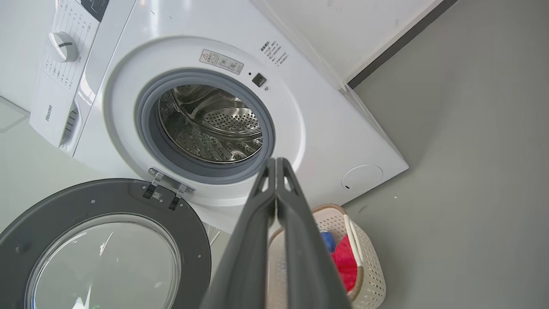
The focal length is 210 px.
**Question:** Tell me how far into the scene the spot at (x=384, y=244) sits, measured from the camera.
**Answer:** It's about 548 millimetres away.

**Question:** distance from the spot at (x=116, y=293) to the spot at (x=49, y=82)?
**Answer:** Just about 497 millimetres.

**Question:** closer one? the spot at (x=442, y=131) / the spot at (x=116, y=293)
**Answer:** The closer one is the spot at (x=116, y=293).

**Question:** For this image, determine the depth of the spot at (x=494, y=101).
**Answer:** 523 millimetres, roughly.

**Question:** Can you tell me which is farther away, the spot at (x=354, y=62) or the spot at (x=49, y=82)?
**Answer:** It would be the spot at (x=354, y=62).

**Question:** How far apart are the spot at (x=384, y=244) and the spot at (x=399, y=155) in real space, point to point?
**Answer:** Somewhere around 238 millimetres.

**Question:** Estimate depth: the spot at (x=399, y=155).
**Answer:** Its depth is about 558 millimetres.

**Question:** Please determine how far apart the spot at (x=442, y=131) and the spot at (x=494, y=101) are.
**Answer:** The distance is about 133 millimetres.

